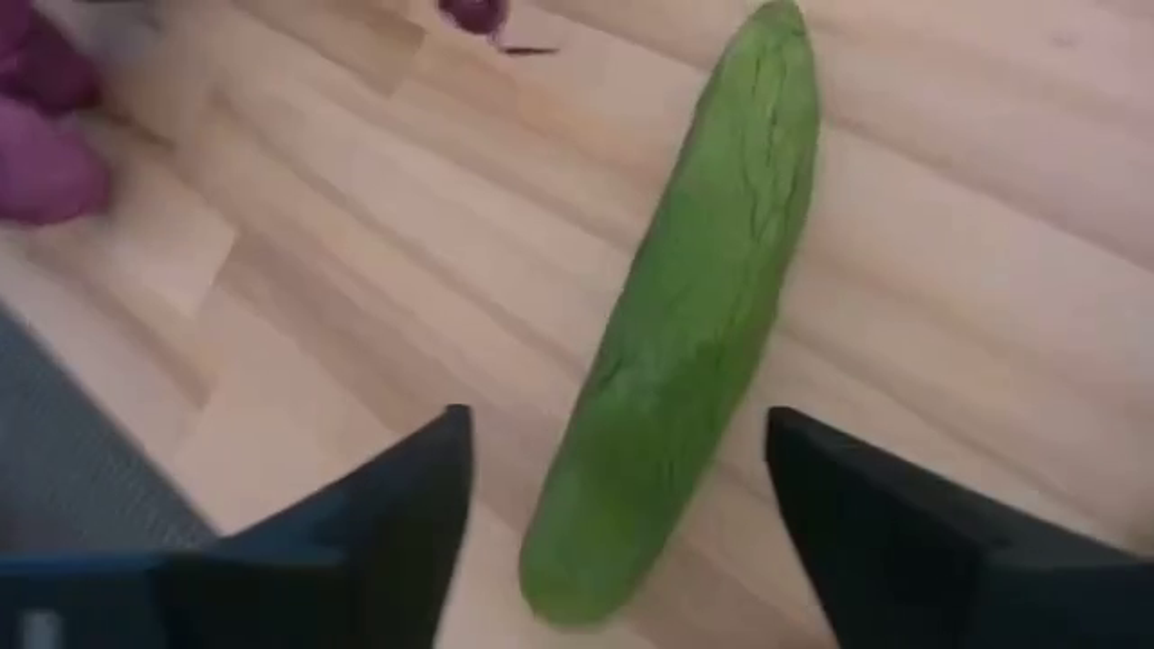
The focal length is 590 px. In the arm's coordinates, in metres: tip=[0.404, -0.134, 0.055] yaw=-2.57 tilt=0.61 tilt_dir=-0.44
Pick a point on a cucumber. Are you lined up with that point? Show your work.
Cucumber: at (675, 366)
Spot straight below the gripper: (644, 428)
Gap right in the image: about 0.006 m
Gap up in the image: about 0.013 m
Image right, in the arm's axes = (cos(yaw), sin(yaw)) = (cos(-2.57), sin(-2.57)) = (-0.841, -0.541)
Image up, in the arm's axes = (-sin(yaw), cos(yaw)) = (0.541, -0.841)
Move = gap right * image right + gap up * image up = 0.006 * (-0.841, -0.541) + 0.013 * (0.541, -0.841) = (0.002, -0.014) m
Target = tip + move = (0.404, -0.134) + (0.002, -0.014) = (0.406, -0.148) m
Length of the move = sqrt(0.002^2 + (-0.014)^2) = 0.014 m
Lined up (within 0.02 m)? 0.014 < 0.02, so yes
